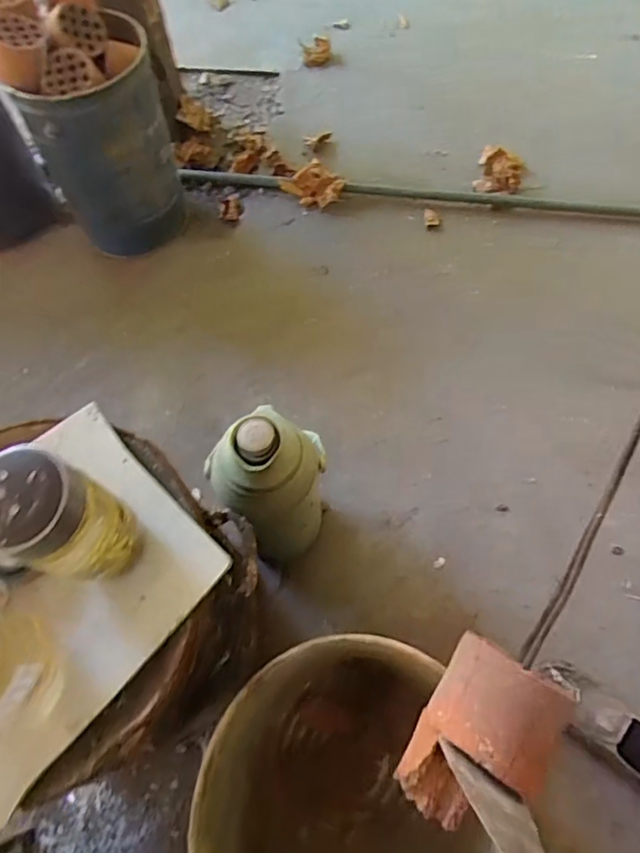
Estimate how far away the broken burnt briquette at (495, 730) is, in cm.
43.7
